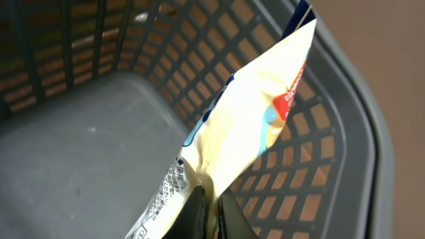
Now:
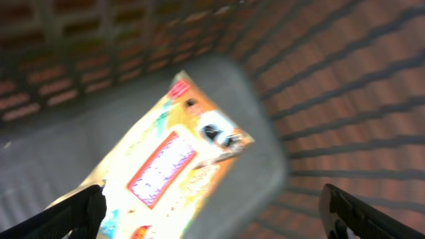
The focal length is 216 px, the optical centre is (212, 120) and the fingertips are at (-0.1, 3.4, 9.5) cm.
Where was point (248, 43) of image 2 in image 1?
[148, 56]
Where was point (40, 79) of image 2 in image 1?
out of view
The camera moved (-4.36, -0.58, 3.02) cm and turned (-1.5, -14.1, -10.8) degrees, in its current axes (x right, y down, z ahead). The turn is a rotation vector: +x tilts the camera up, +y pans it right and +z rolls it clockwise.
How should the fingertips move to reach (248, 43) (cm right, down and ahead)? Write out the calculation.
Match in image 1: (148, 56)
Lens distortion: small
Corrected for the turn = (148, 56) rotated by (1.5, 14.1, 10.8) degrees = (215, 46)
Shift in x = 215 - 248 = -33 px
Pixels from centre = 215 - 212 = 3 px
Depth = (focal length · move right - pixels from centre · move ahead) / shift = (216 · (-4.36) - 3 · 3.02) / (-33) = (-941.76 - 9.06) / (-33) = -950.82 / (-33) = 28.8 cm
Right of the camera = (x - centre x) · depth / focal length = (248 - 212) · 28.8 / 216 = 4.8 cm
Down from the camera = (y - centre y) · depth / focal length = (43 - 120) · 28.8 / 216 = -10.3 cm
Offset = (right, down, depth) - fingertips = (4.8, -10.3, 28.8) - (-0.1, 3.4, 9.5) = (4.9, -13.7, 19.3) cm
Is that point where the fingertips would close? no
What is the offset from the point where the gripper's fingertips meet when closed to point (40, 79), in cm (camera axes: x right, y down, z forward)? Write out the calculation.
Match in image 1: out of view, so can't triangulate
Depth ≈ 18.0 cm
Right of the camera ≈ -14.6 cm
Down from the camera ≈ -3.4 cm
Offset = (right, down, depth) - fingertips = (-14.6, -3.4, 18.0) - (-0.1, 3.4, 9.5) = (-14.5, -6.8, 8.5) cm
Is that point where the fingertips would close? no
